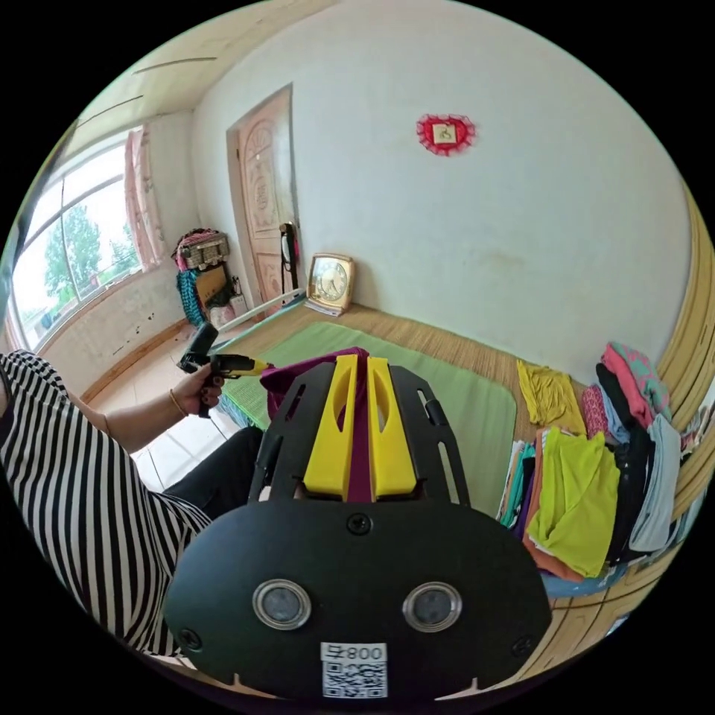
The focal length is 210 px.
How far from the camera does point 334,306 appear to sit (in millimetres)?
1412

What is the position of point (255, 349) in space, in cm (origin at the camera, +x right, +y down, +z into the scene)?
(-60.7, -8.0, 111.6)

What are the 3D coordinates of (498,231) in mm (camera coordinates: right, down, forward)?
(668, -642, 767)

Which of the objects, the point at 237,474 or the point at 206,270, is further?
the point at 206,270

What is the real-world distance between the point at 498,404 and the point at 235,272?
2.877 metres

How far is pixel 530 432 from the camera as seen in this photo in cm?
68.2

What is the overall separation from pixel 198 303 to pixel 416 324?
2629 mm

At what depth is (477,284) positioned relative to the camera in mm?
979

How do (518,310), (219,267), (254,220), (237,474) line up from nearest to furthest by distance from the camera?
1. (237,474)
2. (518,310)
3. (254,220)
4. (219,267)

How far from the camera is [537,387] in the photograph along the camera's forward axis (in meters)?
0.832

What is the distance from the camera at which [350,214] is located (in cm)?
113.9

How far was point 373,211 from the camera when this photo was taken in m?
1.052

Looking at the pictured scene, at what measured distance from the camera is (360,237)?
1.198 m

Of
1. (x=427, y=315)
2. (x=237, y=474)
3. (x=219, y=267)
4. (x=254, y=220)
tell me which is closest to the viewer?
(x=237, y=474)

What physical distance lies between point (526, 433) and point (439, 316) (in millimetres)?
809

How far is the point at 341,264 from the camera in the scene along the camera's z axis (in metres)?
1.299

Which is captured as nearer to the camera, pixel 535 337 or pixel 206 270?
pixel 535 337

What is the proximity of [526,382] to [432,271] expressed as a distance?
30.95 inches

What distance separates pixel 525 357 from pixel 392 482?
1.342 meters

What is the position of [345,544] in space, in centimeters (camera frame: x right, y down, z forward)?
(-0.4, 4.4, 4.0)

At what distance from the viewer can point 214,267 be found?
200.6 cm

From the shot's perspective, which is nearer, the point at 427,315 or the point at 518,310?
the point at 518,310

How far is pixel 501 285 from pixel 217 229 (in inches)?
116.77
